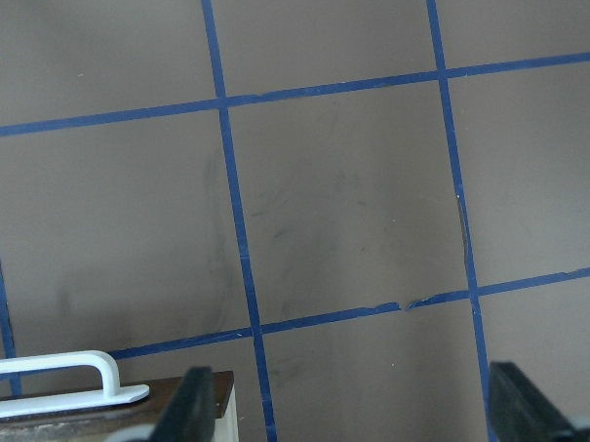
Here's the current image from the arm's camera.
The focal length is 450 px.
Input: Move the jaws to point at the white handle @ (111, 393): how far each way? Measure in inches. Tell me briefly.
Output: 6.0 inches left and 3.2 inches down.
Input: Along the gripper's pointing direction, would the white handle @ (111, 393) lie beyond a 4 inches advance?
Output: Yep.
